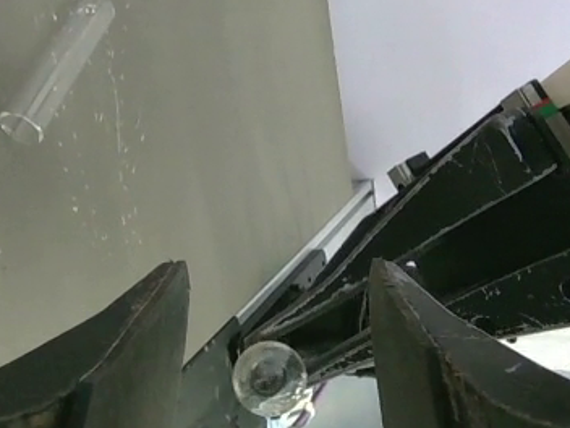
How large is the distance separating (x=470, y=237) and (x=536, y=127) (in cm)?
3.8

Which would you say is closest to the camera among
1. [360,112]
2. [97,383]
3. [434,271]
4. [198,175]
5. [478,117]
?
[97,383]

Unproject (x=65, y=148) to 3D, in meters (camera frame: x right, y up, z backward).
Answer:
(-0.118, 0.035, -0.336)

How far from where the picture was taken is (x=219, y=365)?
1.566 ft

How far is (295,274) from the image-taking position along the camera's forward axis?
0.605m

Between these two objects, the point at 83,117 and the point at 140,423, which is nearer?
the point at 140,423

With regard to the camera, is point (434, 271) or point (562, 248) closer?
point (562, 248)

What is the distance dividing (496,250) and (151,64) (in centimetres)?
28.5

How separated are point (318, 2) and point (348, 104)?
0.154 m

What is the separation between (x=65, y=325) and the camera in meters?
0.334

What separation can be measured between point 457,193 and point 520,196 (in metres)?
0.018

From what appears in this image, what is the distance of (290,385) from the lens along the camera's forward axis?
0.217 metres

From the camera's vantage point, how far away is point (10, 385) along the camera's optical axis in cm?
7.7

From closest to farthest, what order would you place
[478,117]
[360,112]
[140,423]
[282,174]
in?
[140,423] → [282,174] → [478,117] → [360,112]

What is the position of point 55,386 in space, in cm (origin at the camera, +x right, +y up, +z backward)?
(-2.8, -2.1, -7.8)

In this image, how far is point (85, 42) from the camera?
35.0 centimetres

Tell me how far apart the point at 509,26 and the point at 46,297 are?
1.937 ft

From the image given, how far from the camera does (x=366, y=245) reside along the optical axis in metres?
0.213

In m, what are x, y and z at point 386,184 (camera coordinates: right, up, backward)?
(0.132, 0.040, -0.832)

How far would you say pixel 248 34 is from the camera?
53.4cm

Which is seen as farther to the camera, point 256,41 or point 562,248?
point 256,41

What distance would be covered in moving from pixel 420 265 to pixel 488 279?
2.1 centimetres

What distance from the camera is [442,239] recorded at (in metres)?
0.198
